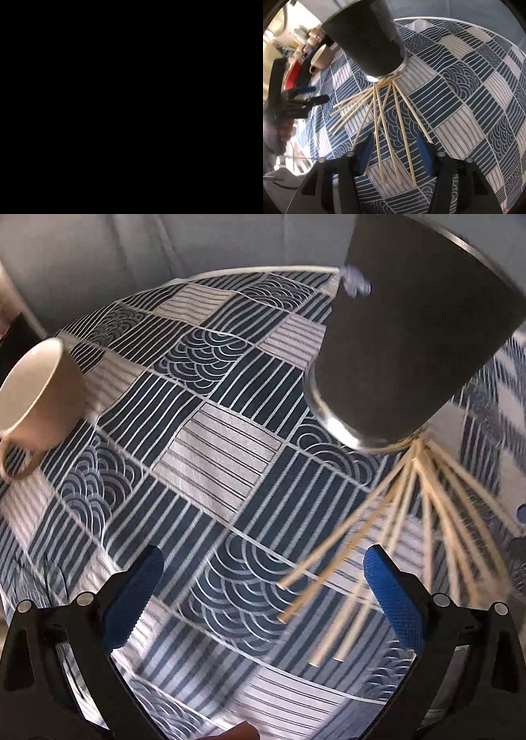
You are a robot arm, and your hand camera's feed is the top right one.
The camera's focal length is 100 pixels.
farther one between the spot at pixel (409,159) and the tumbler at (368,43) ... The spot at pixel (409,159)
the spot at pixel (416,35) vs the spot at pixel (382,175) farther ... The spot at pixel (416,35)
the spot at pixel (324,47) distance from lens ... 0.29 m
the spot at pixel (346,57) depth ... 0.30 m
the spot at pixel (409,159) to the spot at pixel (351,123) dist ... 0.14 m
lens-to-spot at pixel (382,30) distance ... 0.11 m
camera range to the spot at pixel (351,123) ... 0.21 m
